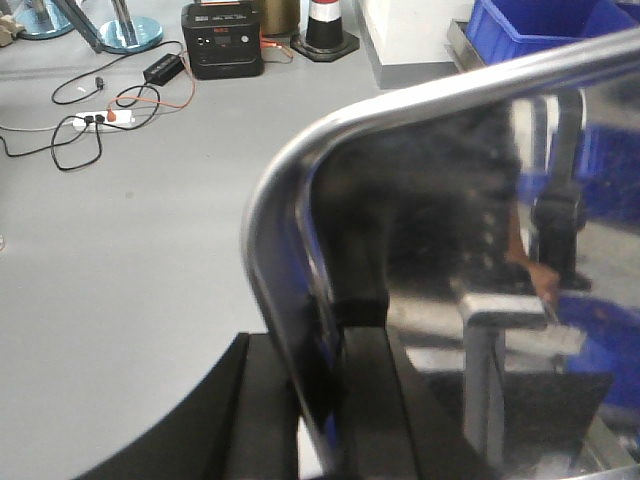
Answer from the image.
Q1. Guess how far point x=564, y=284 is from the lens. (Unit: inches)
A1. 5.7 in

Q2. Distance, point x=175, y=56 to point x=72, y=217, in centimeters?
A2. 88.9 cm

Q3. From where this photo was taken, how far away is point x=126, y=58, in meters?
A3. 2.184 m

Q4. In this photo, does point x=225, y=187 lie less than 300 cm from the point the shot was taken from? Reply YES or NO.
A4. YES

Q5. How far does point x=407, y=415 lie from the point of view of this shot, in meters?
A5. 0.086 m

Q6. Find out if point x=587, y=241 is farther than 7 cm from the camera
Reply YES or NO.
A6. YES

